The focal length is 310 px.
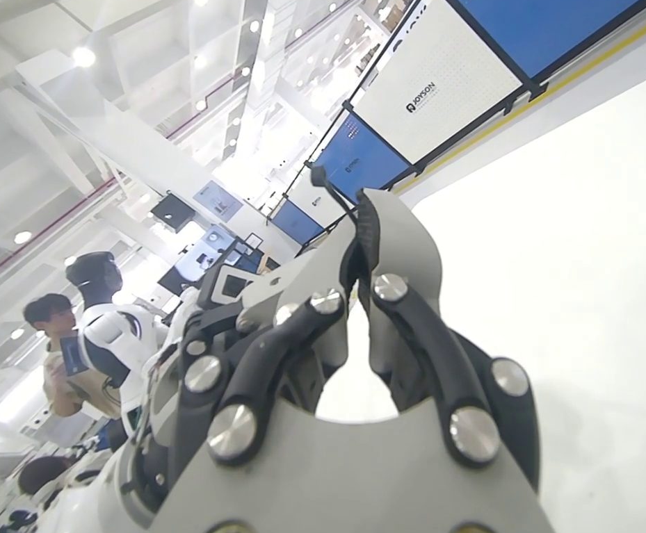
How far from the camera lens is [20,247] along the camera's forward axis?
14.667 feet

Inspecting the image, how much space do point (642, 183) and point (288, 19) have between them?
18.963ft

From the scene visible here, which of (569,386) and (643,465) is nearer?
(643,465)

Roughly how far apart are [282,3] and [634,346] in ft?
18.824

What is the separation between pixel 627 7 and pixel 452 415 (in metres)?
2.137

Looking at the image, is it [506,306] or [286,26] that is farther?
[286,26]

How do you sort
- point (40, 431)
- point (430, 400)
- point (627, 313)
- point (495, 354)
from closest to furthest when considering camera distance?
1. point (430, 400)
2. point (627, 313)
3. point (495, 354)
4. point (40, 431)

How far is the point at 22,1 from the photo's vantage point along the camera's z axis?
2.595 m

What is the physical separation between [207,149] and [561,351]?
5994 mm

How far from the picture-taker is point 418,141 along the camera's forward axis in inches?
96.09

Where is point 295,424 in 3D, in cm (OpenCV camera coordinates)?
(-0.4, 3.1, 7.1)

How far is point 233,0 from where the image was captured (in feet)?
12.363

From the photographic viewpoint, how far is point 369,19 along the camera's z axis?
16.000 ft

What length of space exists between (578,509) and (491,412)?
0.192 meters

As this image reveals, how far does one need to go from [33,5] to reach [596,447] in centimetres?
420.1

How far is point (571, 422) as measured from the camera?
203 mm

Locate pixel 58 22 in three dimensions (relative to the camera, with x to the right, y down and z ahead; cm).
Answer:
(-221.2, -210.1, 277.3)

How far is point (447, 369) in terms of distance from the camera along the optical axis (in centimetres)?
6.9

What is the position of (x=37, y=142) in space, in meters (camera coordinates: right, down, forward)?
(-2.799, -1.308, 3.540)

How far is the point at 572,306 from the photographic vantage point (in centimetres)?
23.8

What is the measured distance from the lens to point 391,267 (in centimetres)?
9.6

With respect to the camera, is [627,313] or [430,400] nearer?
[430,400]

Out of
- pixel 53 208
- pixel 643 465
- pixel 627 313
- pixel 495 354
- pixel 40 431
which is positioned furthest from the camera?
pixel 53 208
